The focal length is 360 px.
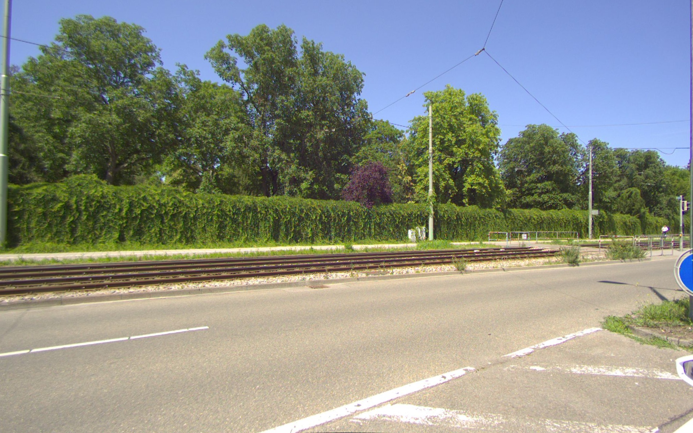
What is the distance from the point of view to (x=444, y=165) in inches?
1427

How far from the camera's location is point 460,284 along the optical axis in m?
8.57

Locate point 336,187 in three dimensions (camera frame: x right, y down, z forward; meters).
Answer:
(-1.05, -2.46, 28.80)

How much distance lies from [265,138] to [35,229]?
14788 millimetres

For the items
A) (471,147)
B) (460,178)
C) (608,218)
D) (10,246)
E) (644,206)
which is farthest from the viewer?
(644,206)

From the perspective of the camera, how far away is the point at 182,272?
421 inches

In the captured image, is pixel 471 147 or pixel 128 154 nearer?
pixel 128 154

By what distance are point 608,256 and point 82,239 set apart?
938 inches

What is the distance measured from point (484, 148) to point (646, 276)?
83.4 ft

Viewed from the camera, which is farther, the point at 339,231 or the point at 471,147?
the point at 471,147

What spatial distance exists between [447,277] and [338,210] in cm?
1462

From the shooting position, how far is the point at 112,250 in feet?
52.0

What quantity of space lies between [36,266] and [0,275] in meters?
1.58

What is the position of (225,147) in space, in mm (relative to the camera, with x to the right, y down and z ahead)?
(-8884, -4927, 25531)

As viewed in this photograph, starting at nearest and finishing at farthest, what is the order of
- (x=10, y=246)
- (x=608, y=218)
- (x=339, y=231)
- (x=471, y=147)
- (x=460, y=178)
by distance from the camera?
(x=10, y=246)
(x=339, y=231)
(x=471, y=147)
(x=460, y=178)
(x=608, y=218)

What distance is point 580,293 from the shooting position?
7679 millimetres

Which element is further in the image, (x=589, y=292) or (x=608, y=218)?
(x=608, y=218)

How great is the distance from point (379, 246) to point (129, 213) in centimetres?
1297

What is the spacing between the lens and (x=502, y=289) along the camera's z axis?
26.6 feet

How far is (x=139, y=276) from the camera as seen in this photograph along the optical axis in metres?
9.99

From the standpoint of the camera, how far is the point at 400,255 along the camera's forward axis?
1697cm

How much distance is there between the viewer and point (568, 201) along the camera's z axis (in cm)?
4503

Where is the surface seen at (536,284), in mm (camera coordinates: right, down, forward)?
(4662, 1573, 8862)
